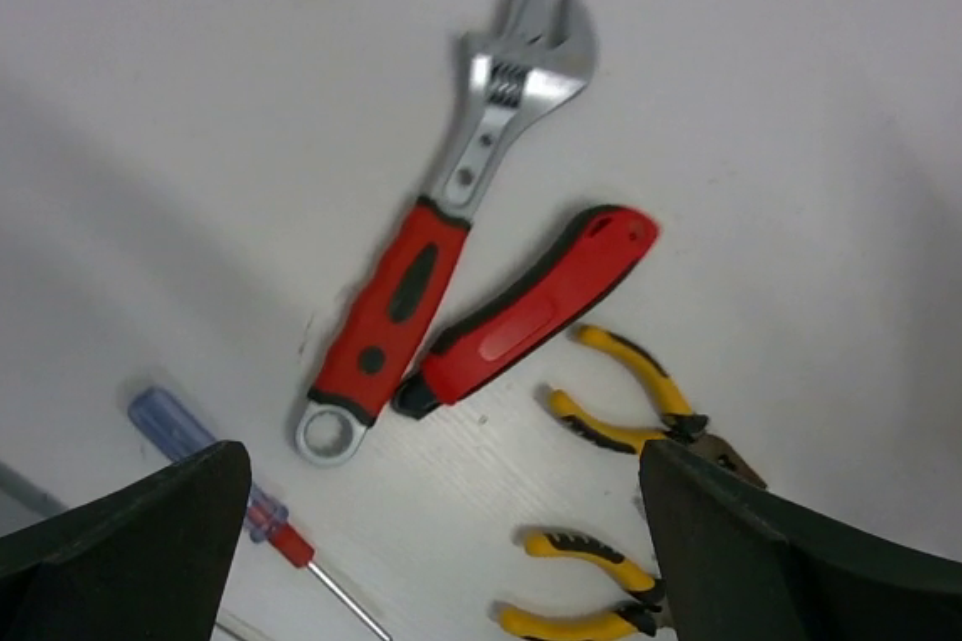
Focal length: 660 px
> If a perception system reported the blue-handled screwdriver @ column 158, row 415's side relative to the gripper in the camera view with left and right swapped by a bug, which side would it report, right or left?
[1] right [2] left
1
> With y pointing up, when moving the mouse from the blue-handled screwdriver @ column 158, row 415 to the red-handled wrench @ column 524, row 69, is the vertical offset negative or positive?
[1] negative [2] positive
2
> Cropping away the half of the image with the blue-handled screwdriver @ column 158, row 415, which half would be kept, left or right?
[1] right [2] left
1
